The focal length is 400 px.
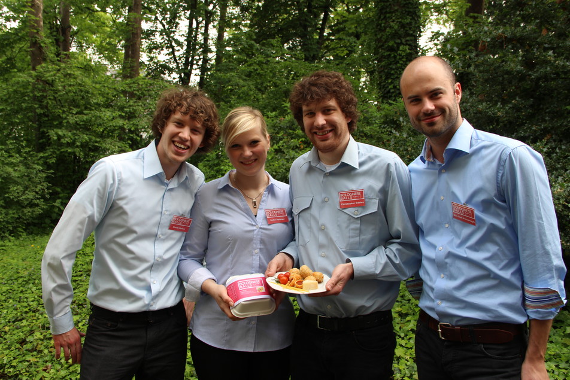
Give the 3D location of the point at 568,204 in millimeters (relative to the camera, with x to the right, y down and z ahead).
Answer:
(2741, 145, 3834)

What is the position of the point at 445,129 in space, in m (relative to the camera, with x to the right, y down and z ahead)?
(0.82, -0.31, 2.03)

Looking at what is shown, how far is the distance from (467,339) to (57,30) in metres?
17.2

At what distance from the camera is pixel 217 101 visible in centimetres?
1346

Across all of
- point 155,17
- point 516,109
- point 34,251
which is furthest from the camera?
point 155,17

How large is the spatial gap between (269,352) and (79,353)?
1102 mm

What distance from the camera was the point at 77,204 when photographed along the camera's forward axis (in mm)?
2170

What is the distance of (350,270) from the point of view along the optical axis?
6.89ft

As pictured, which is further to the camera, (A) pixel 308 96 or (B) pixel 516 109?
(B) pixel 516 109

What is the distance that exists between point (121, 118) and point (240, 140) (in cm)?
1147

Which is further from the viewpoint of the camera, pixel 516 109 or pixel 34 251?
pixel 34 251

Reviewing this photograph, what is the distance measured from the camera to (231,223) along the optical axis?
2.42 metres

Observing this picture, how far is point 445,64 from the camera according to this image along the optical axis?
6.94 feet

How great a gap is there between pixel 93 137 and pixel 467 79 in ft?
33.0

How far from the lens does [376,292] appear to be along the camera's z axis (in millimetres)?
2238

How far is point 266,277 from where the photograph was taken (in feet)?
7.08

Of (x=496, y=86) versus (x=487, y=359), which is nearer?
(x=487, y=359)

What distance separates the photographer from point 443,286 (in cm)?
196

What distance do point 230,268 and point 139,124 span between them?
1106 cm

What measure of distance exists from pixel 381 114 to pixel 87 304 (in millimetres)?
6275

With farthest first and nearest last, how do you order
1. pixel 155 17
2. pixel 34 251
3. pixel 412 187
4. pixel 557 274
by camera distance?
pixel 155 17 > pixel 34 251 > pixel 412 187 > pixel 557 274

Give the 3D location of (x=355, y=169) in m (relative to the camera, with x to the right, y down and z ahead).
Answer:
(0.41, -0.12, 2.33)

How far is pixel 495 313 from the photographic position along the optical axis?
1.80 m
